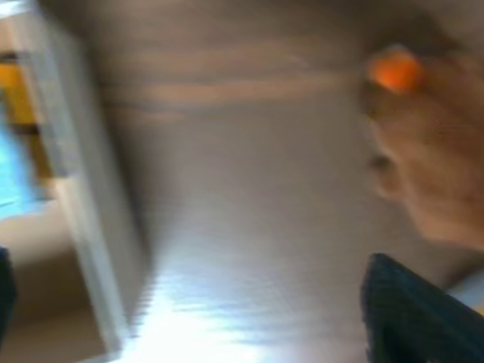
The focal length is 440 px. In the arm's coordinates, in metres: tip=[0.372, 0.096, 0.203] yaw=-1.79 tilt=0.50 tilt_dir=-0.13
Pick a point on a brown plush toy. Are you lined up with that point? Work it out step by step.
Brown plush toy: pixel (477, 170)
Spot straight below the gripper: (197, 196)
Error right in the picture ≈ 0.157 m
Error up in the picture ≈ 0.021 m
Picture right, in the arm's axes = (cos(yaw), sin(yaw)) = (cos(-1.79), sin(-1.79)) = (-0.217, -0.976)
Picture up, in the arm's axes = (-sin(yaw), cos(yaw)) = (0.976, -0.217)
Move = error right × picture right + error up × picture up = 0.157 × (-0.217, -0.976) + 0.021 × (0.976, -0.217) = (-0.014, -0.158) m
Target = tip + move = (0.372, 0.096) + (-0.014, -0.158) = (0.358, -0.062) m
Length of the move = √((-0.014)² + (-0.158)²) = 0.159 m
Lined up (within 0.02 m)? 0.159 ≥ 0.02, so no
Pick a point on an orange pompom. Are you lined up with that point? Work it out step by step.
Orange pompom: pixel (394, 68)
Spot straight below the gripper: (197, 196)
Error right in the picture ≈ 0.120 m
Error up in the picture ≈ 0.081 m
Picture right, in the arm's axes = (cos(yaw), sin(yaw)) = (cos(-1.79), sin(-1.79)) = (-0.217, -0.976)
Picture up, in the arm's axes = (-sin(yaw), cos(yaw)) = (0.976, -0.217)
Move = error right × picture right + error up × picture up = 0.120 × (-0.217, -0.976) + 0.081 × (0.976, -0.217) = (0.053, -0.135) m
Target = tip + move = (0.372, 0.096) + (0.053, -0.135) = (0.425, -0.039) m
Length of the move = √(0.053² + (-0.135)²) = 0.145 m
Lined up (within 0.02 m)? 0.145 ≥ 0.02, so no
